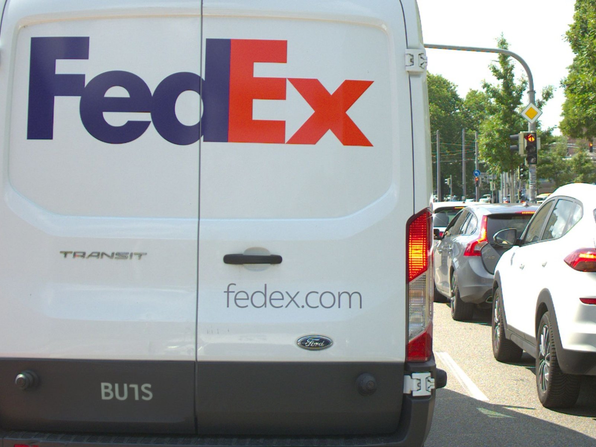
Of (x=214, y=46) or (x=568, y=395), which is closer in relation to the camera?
(x=214, y=46)

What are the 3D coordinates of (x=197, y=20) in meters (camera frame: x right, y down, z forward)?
(-0.41, -0.83, 5.24)

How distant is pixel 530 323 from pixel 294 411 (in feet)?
19.5

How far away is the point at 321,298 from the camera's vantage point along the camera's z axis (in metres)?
5.17

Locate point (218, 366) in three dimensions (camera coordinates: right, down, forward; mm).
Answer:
(-319, 566, 5099)

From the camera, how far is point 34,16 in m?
5.27

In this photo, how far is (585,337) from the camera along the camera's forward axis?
8.66 metres

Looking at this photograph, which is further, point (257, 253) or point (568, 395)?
point (568, 395)

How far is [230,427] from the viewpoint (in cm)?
519

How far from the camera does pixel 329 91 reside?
5.25 meters

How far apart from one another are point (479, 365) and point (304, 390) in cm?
691

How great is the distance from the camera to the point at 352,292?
5.15 meters

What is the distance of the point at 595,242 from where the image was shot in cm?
887

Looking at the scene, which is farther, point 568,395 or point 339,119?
point 568,395

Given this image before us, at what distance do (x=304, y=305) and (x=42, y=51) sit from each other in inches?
59.3

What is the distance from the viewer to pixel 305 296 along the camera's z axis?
5.13 meters

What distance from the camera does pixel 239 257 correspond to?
514 centimetres

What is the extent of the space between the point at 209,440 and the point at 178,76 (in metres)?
1.47

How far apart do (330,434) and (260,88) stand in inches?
55.5

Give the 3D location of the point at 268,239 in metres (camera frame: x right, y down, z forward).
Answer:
(-0.12, 0.06, 5.16)

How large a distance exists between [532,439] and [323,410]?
139 inches
